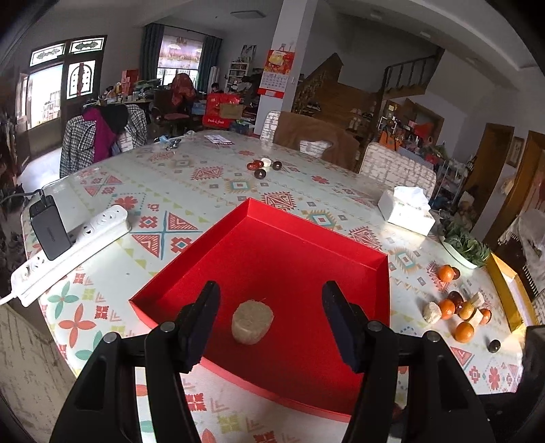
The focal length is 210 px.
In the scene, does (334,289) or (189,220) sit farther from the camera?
(189,220)

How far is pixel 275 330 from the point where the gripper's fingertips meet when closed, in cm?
9.3

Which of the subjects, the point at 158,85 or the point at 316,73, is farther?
the point at 316,73

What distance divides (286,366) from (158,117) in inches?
140.69

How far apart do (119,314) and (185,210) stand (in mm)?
204

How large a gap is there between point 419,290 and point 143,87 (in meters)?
4.151

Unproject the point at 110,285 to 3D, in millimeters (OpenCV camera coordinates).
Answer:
(-189, 65, 185)

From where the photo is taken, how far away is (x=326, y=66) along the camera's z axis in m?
3.164

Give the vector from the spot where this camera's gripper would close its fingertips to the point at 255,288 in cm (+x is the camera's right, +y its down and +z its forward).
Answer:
(-1.8, 3.3, 10.2)

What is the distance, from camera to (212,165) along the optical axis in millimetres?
503

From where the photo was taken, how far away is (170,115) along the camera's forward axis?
2730 mm

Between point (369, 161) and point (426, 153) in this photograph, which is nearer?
point (369, 161)

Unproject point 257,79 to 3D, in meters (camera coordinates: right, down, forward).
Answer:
(-0.193, -2.048, 2.329)

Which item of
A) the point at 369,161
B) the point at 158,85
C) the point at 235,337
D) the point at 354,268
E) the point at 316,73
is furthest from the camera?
the point at 316,73

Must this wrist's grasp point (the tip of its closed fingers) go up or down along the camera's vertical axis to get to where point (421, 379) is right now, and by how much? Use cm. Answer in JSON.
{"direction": "down", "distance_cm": 1.9}

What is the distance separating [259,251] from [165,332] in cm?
21.4

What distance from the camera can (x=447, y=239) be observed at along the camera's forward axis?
1.333 feet

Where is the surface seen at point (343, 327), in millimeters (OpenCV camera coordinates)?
(33, 44, 84)

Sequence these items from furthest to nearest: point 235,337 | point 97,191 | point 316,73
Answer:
point 316,73 → point 97,191 → point 235,337

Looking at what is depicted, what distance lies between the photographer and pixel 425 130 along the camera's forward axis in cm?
223.2

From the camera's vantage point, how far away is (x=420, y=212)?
418mm

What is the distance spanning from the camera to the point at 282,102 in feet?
7.523

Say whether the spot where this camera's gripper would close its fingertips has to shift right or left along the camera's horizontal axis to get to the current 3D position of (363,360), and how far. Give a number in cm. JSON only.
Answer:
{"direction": "right", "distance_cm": 3.6}

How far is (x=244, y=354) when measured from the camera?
0.549ft

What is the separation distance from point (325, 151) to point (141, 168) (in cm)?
77.3

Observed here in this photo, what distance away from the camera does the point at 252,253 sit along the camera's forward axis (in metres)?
0.278

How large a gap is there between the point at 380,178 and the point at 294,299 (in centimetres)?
87.8
